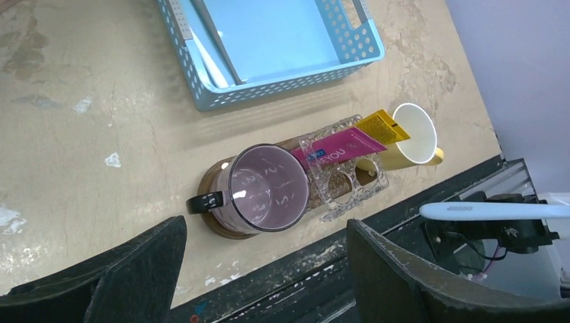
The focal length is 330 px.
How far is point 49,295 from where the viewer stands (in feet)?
0.21

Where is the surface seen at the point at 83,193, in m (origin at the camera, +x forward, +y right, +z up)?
(0.347, -0.216, -0.034)

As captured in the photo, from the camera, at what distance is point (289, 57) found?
1.690 ft

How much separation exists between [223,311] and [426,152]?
32.6 centimetres

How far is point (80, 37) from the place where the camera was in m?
0.38

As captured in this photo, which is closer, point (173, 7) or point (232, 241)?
point (173, 7)

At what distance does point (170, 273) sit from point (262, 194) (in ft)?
0.93

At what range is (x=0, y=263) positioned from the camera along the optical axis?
0.991ft

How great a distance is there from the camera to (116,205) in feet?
1.18

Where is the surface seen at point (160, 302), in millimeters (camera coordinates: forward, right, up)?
(114, -44, -50)

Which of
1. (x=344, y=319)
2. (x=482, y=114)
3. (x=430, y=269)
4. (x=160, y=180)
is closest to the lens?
(x=430, y=269)

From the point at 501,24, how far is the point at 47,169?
2.904 ft

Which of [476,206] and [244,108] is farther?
[244,108]

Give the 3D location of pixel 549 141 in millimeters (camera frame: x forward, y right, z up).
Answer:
(712, 572, 43)

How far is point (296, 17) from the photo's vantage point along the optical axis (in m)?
0.54

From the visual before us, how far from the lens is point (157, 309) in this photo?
0.11 metres

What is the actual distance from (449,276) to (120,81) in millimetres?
409

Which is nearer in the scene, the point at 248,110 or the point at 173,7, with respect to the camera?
the point at 173,7

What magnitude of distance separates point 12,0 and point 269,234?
39.3cm

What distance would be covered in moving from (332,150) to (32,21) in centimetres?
35.9

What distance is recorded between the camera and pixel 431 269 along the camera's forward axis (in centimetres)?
8.7

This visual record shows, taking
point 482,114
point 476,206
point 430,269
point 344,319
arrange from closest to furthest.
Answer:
1. point 430,269
2. point 476,206
3. point 344,319
4. point 482,114

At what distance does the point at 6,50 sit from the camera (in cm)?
34.3
